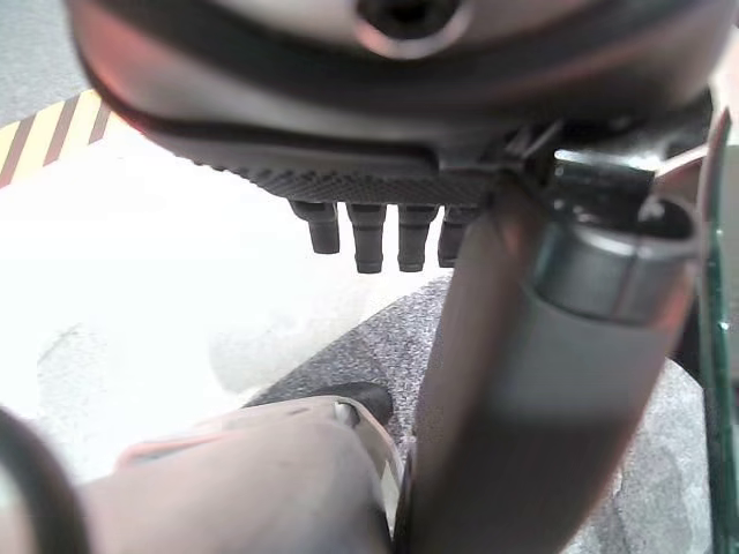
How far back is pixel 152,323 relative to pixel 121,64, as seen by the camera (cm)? around 41.5 centimetres
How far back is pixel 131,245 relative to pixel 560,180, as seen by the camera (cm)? around 43.3 centimetres
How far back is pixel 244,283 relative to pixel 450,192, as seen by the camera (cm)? around 43.4 centimetres
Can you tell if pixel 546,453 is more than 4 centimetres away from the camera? yes
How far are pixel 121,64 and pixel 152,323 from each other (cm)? around 50.3 centimetres
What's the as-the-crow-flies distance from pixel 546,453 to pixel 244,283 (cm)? around 50.3 centimetres
